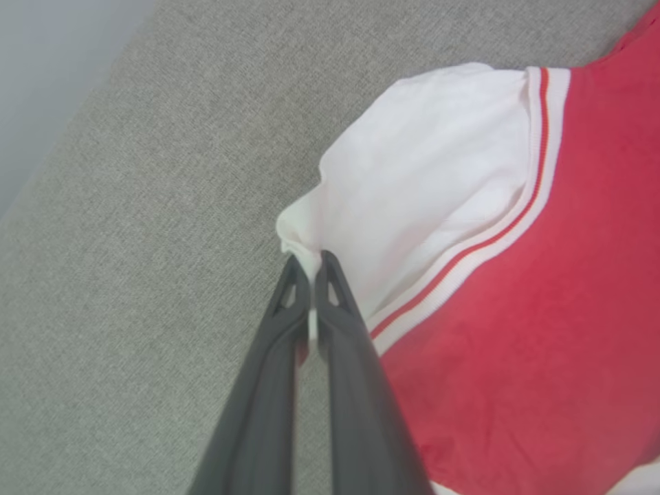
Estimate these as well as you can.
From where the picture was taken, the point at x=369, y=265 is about 15.7 cm away.
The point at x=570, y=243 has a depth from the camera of 15.3 cm.
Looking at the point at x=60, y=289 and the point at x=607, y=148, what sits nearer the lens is the point at x=607, y=148.
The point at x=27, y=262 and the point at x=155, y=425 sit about 12.7 cm from each other.
